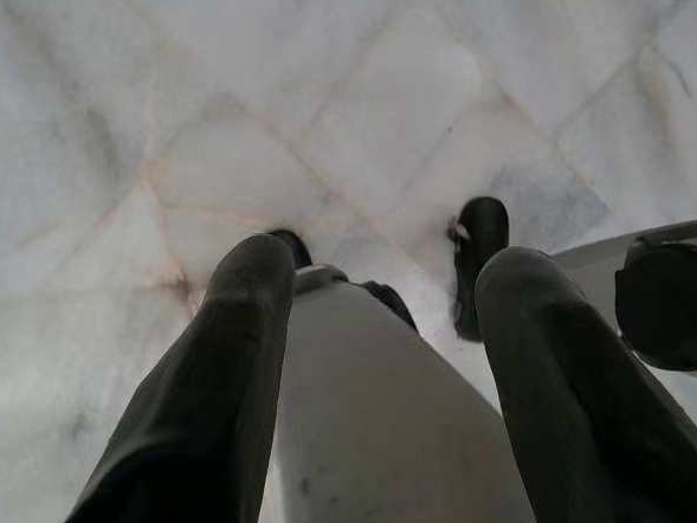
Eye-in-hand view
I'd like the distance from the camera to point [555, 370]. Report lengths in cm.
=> Its depth is about 6.8 cm.
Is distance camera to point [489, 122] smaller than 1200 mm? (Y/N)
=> Y
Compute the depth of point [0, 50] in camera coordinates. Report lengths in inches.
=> The depth is 21.6 in.
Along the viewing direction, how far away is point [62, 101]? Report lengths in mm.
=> Its depth is about 563 mm.
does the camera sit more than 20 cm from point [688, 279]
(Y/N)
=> Y
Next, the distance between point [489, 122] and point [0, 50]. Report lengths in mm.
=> About 596 mm.
